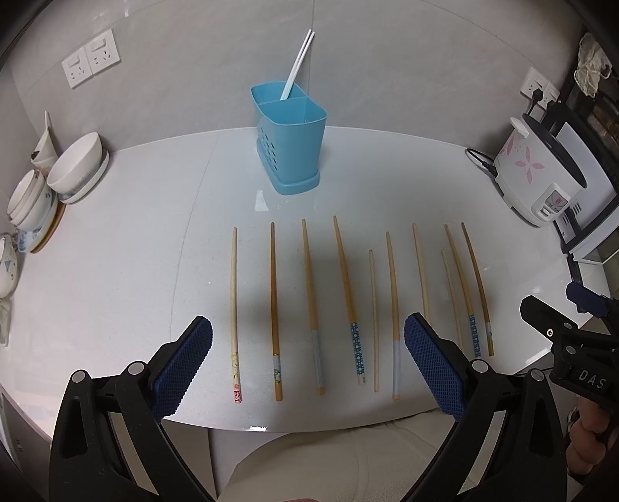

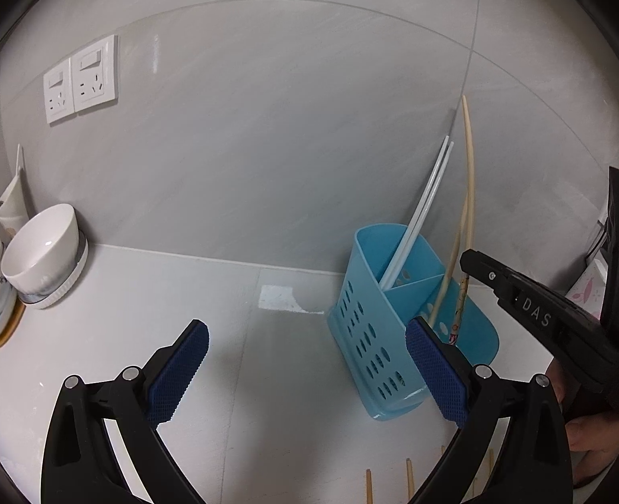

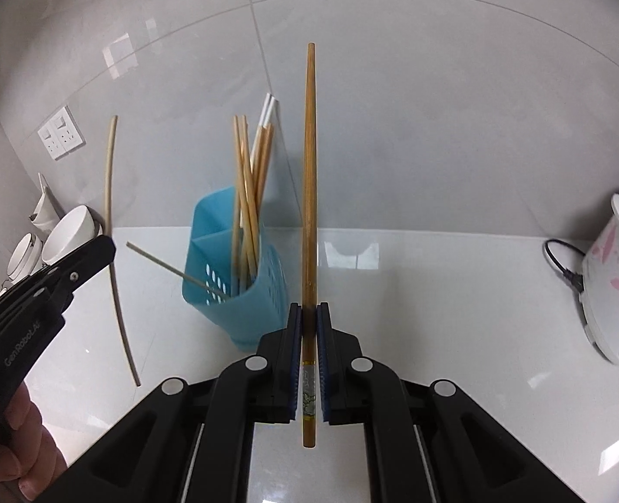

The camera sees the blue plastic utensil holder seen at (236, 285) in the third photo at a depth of 27.4cm.
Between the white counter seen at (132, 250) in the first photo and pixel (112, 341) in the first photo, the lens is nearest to pixel (112, 341) in the first photo.
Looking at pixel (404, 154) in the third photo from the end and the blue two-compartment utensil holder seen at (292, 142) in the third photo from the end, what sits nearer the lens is the blue two-compartment utensil holder seen at (292, 142) in the third photo from the end.
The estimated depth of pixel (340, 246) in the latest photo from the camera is 38.9cm.
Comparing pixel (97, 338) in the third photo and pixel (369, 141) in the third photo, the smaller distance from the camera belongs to pixel (369, 141) in the third photo.
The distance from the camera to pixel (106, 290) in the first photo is 26.7cm.
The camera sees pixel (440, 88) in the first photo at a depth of 36.1cm.
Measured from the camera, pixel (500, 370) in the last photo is 23.8cm away.
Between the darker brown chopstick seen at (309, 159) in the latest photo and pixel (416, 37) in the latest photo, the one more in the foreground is the darker brown chopstick seen at (309, 159) in the latest photo.
